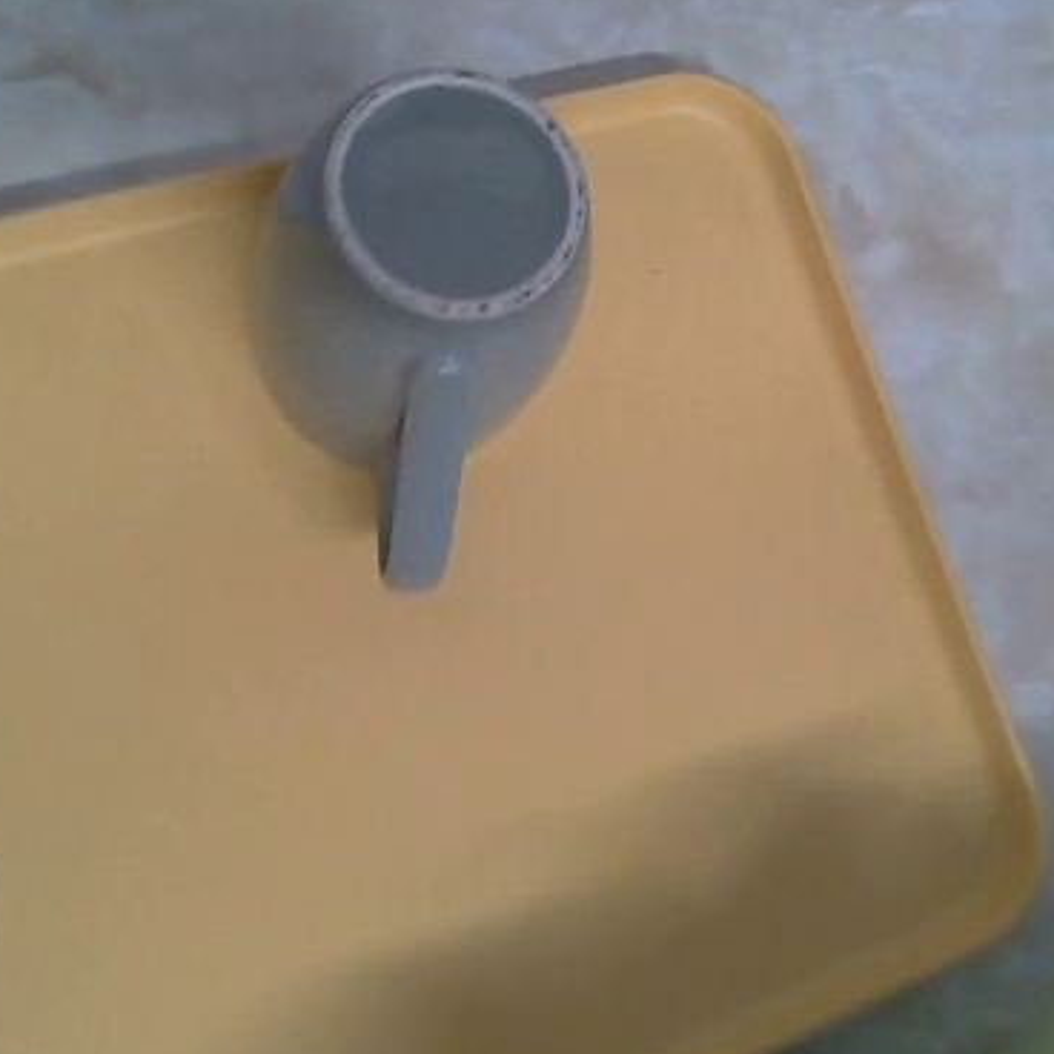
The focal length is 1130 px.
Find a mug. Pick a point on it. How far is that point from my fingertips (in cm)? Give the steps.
Where the fingertips would meet: pixel (543, 861), depth ≈ 9.4 cm
Mug: pixel (428, 227), depth ≈ 22.0 cm
Ahead = object depth - fingertip depth = 22.0 - 9.4 = 12.6 cm
Right of the fingertips ≈ -2.1 cm
Down from the fingertips ≈ -7.8 cm
Distance = √(ahead² + right² + down²) = √(12.6² + (-2.1)² + (-7.8)²) = 15.0 cm
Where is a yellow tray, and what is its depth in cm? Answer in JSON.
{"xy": [525, 843], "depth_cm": 30.1}
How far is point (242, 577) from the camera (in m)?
0.298
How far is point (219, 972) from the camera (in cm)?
27.9
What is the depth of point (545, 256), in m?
0.224
